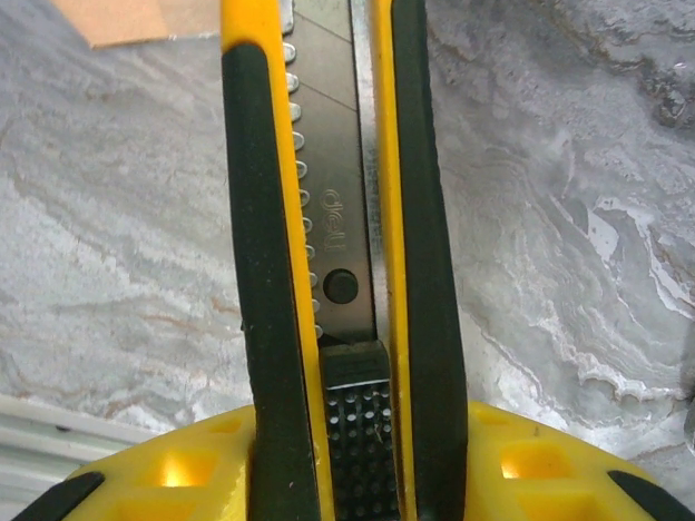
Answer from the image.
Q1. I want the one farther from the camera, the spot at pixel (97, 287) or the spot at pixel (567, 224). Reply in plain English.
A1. Depth comparison of the spot at pixel (97, 287) and the spot at pixel (567, 224): the farther is the spot at pixel (567, 224).

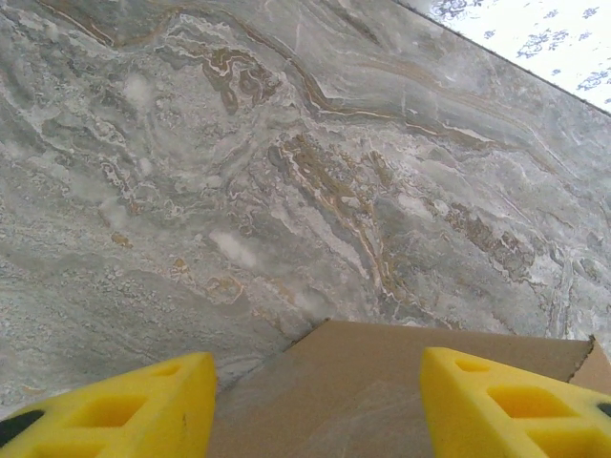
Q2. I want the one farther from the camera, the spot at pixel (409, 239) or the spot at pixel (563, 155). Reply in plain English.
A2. Depth comparison of the spot at pixel (409, 239) and the spot at pixel (563, 155): the farther is the spot at pixel (563, 155).

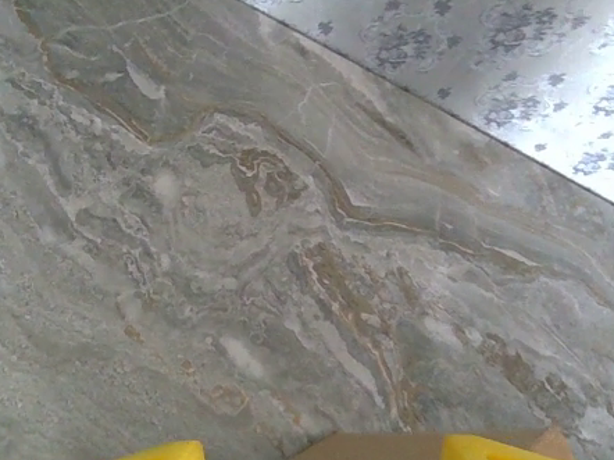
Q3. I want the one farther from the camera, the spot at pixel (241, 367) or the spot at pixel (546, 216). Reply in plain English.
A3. Depth comparison of the spot at pixel (241, 367) and the spot at pixel (546, 216): the farther is the spot at pixel (546, 216).

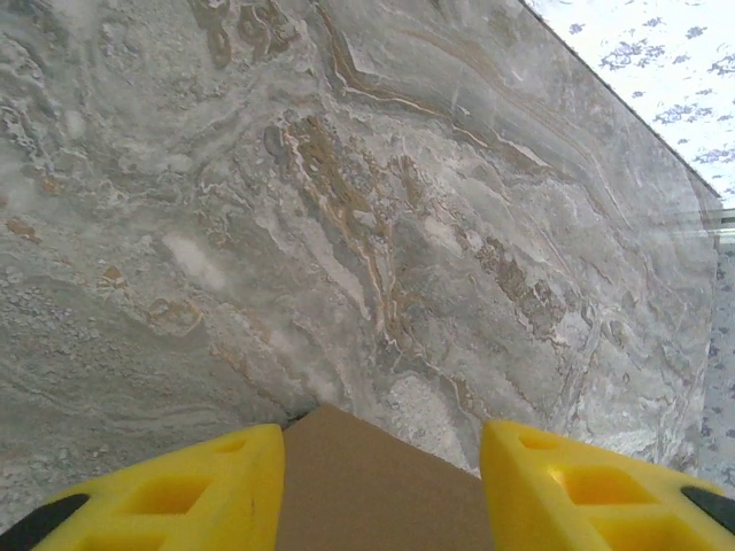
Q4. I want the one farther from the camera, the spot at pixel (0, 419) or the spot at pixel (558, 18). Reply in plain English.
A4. Depth comparison of the spot at pixel (0, 419) and the spot at pixel (558, 18): the farther is the spot at pixel (558, 18).

